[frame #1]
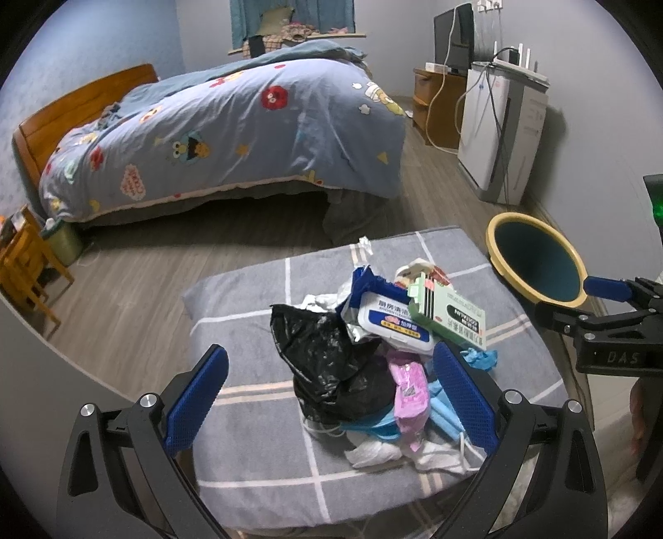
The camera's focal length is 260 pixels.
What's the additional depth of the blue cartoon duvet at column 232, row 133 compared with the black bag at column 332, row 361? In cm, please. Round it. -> Something like 38 cm.
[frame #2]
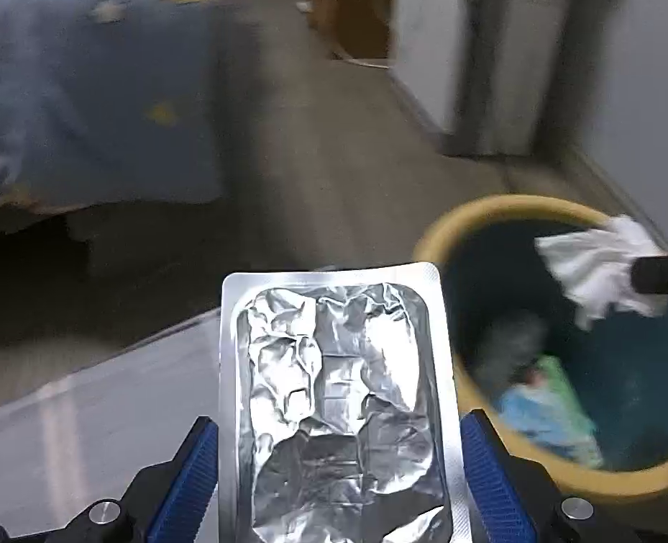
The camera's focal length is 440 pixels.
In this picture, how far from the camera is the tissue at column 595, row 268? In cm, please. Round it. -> It's roughly 19 cm from the lens.
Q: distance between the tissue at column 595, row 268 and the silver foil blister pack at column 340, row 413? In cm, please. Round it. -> Best guess: 16 cm.
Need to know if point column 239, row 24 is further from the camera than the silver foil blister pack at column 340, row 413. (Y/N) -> Y.
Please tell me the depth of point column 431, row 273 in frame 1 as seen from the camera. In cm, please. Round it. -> About 36 cm from the camera.
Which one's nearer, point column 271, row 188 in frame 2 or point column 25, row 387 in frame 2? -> That would be point column 25, row 387 in frame 2.
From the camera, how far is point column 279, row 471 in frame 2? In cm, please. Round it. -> 11 cm or so.
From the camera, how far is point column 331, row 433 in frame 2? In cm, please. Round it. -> About 11 cm from the camera.
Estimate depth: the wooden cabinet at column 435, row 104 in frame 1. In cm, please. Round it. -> About 117 cm.
